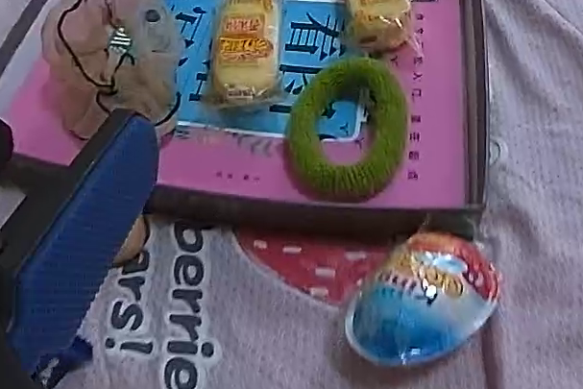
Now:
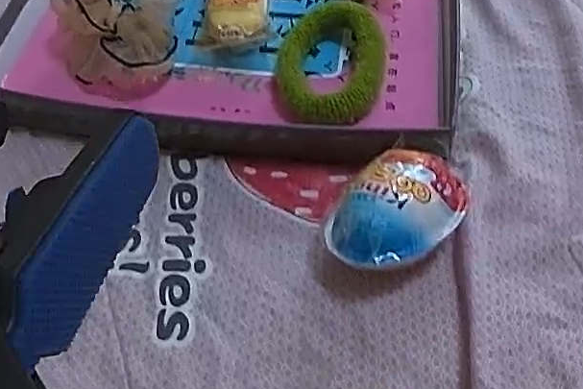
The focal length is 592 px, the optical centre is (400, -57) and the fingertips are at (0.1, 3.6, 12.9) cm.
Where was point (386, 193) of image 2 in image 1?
[414, 288]
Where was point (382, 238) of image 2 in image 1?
[409, 336]
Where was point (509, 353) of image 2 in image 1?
out of view
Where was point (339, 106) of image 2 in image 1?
[357, 177]
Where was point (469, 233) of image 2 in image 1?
[499, 319]
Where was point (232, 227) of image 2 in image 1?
[242, 308]
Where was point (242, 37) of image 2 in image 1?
[251, 98]
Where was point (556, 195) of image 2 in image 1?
out of view
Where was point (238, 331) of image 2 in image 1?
out of view
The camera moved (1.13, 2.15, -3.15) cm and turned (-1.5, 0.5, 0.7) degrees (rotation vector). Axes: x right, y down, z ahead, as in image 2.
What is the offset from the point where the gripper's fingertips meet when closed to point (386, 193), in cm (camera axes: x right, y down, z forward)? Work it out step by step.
Same point in image 1: (414, 288)
Lens distortion: too large to triangulate
Depth ≈ 23.4 cm
Right of the camera ≈ -0.6 cm
Down from the camera ≈ 10.6 cm
From the fingertips = (right, down, depth) - fingertips = (-0.6, 10.6, 23.4) - (0.1, 3.6, 12.9) = (-0.7, 7.0, 10.5) cm
Would the fingertips close on that exact spot? no
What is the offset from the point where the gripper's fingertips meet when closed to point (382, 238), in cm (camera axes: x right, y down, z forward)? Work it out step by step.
Same point in image 1: (409, 336)
Lens distortion: too large to triangulate
Depth ≈ 22.2 cm
Right of the camera ≈ -0.7 cm
Down from the camera ≈ 12.1 cm
From the fingertips = (right, down, depth) - fingertips = (-0.7, 12.1, 22.2) - (0.1, 3.6, 12.9) = (-0.8, 8.5, 9.3) cm
Would the fingertips close on that exact spot? no
